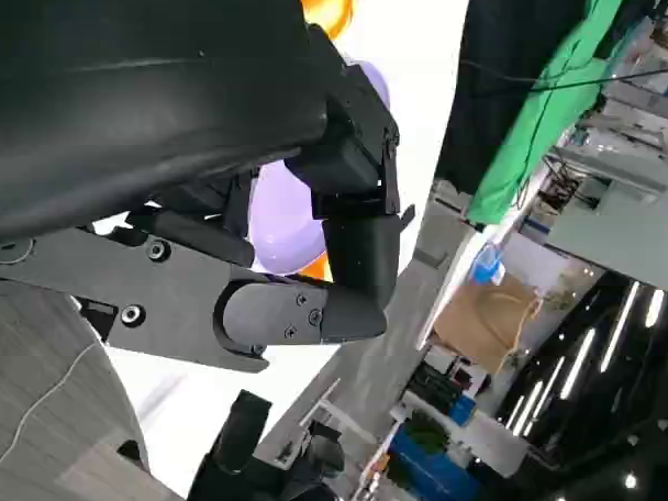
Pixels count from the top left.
Input: From the camera, how far is pixel x=416, y=138? Tell me briefly.
Output: Roughly 23.1 inches from the viewpoint.
Input: Tell me the distance from the camera to pixel x=420, y=58. Tell me briefly.
Output: 18.5 inches from the camera.
Input: Which object has the greater depth, pixel x=405, y=480 or the plate @ x=279, y=222? Tell me briefly.
Output: Pixel x=405, y=480, it's more distant.
Input: What is the direct line distance between the plate @ x=279, y=222 and the bread @ x=326, y=3? Tell me briefly.
Output: Around 7.3 inches, point to point.
Input: Check whether the distance from the camera to the bread @ x=326, y=3 is below 5 inches.
Output: no
Input: Estimate the distance that separates pixel x=522, y=140 and pixel x=659, y=234. Tell me briefly.
Output: Straight line: 25.9 inches.
Input: Next, the distance between pixel x=420, y=58 and pixel x=585, y=275. Tell me briefly.
Output: About 243.8 inches.
Input: Check whether the distance from the camera to pixel x=499, y=202 exceeds 20 inches.
Output: yes
